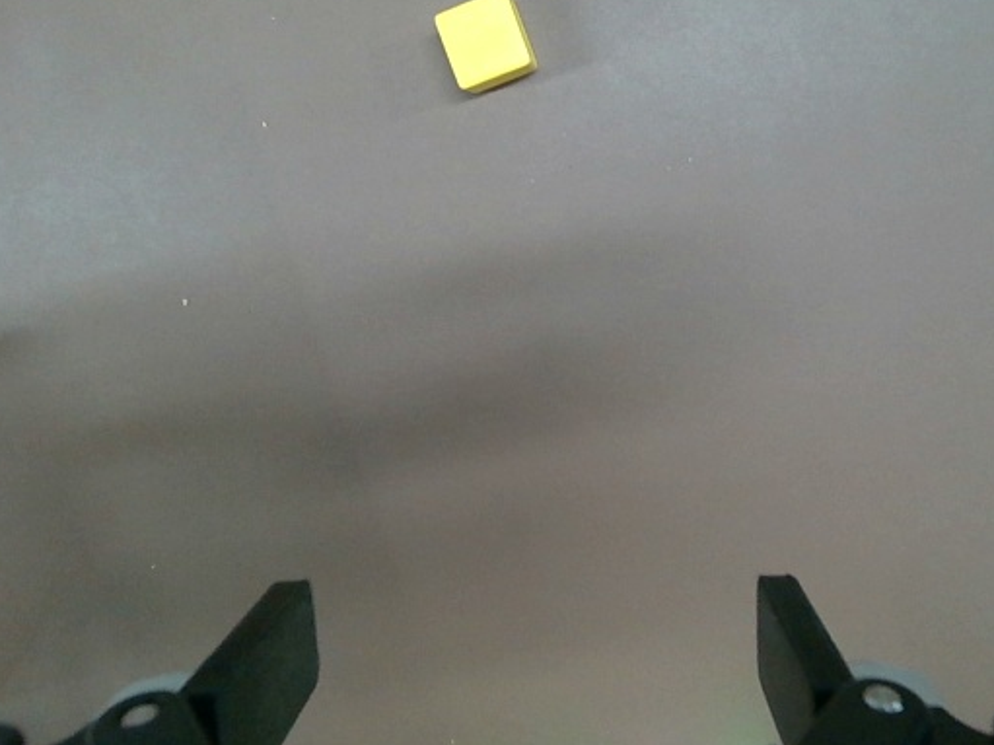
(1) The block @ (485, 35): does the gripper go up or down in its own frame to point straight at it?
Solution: up
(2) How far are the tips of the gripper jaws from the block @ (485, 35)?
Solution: ~15.9 inches
